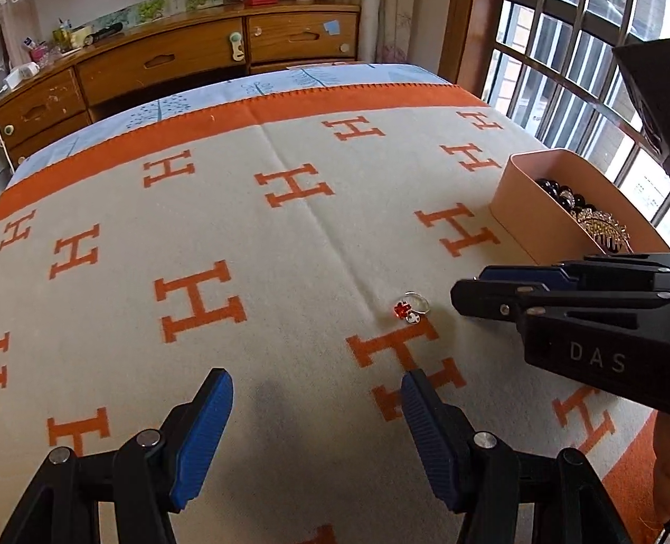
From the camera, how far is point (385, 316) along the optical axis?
16.7 cm

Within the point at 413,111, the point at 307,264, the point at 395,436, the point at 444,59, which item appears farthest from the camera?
the point at 444,59

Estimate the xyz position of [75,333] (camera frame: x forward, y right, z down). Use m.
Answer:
(0.145, -0.154, 0.034)

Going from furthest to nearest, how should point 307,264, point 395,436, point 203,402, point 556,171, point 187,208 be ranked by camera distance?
point 556,171 > point 187,208 > point 307,264 > point 395,436 > point 203,402

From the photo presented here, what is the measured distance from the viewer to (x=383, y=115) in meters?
0.32

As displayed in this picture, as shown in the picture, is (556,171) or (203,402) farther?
(556,171)

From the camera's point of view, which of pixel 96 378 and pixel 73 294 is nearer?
pixel 96 378

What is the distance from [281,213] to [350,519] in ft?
0.60

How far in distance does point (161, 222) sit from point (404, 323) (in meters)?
0.17

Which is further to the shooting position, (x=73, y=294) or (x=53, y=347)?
(x=73, y=294)

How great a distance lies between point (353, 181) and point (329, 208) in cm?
3.6

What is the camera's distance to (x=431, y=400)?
3.64 inches

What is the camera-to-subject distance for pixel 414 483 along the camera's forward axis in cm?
11.6

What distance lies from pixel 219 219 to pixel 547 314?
0.634 feet

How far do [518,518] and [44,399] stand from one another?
0.847ft

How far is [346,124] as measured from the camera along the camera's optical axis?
298mm

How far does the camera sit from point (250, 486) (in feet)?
0.36

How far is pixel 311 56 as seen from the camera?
83.0 cm

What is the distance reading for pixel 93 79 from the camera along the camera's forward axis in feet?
1.99

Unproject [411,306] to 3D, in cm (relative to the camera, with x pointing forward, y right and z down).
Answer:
(17.2, 4.2, 1.8)

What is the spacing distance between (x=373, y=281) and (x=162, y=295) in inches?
4.75

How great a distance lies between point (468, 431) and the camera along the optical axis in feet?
0.25

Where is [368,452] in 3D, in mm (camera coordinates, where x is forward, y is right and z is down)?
(124, 16, 77)
